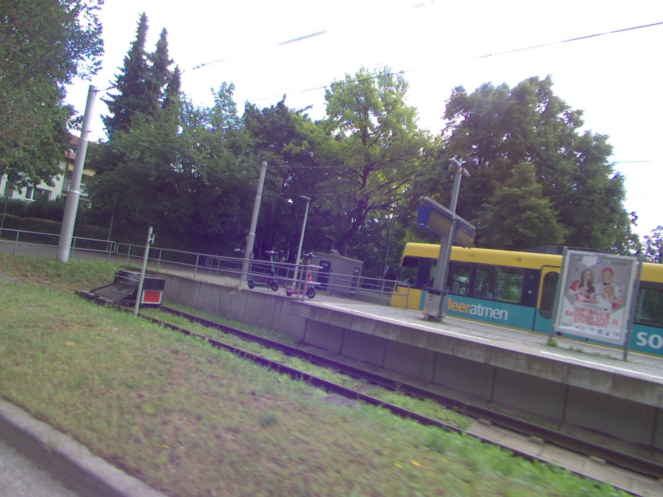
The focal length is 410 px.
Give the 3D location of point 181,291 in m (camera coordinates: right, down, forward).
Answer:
(-5.35, 1.49, 14.28)

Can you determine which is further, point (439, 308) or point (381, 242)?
point (381, 242)

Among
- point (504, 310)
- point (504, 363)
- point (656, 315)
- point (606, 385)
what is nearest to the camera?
point (606, 385)

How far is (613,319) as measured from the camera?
9.23 meters

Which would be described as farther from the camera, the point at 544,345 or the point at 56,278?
the point at 56,278

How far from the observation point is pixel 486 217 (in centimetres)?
1974

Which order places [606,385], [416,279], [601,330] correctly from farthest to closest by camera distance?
[416,279], [601,330], [606,385]

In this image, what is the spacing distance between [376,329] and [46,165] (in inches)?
741

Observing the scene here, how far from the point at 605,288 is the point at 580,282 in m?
0.48

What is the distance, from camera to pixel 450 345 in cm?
793

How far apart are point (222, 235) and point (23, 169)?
473 inches

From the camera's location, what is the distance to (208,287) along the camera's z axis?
13.4 metres

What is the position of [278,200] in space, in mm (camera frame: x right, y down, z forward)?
(-3988, -3434, 30553)

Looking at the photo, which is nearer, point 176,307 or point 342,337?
point 342,337

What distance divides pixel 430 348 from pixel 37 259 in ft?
47.9

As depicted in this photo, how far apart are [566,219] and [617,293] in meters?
14.7

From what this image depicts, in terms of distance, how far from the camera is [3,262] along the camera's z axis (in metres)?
13.5

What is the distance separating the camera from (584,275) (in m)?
9.64

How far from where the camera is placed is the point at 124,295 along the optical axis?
11611 mm

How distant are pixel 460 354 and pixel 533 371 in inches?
48.5

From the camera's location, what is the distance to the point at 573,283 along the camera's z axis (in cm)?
974

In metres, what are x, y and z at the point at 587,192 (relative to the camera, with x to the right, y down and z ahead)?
(12.16, -2.55, 20.13)

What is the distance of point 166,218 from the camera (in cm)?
2453
